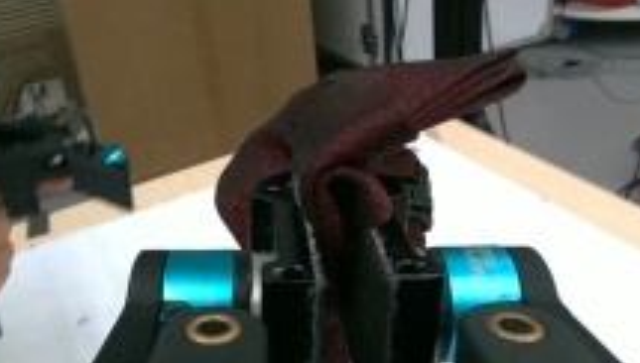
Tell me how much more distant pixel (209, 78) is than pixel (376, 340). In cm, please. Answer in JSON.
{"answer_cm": 202}

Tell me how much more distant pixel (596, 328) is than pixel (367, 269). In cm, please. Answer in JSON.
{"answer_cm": 31}

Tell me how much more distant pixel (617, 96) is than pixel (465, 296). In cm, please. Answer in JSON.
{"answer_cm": 235}

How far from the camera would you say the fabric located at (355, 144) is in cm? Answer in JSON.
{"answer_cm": 10}

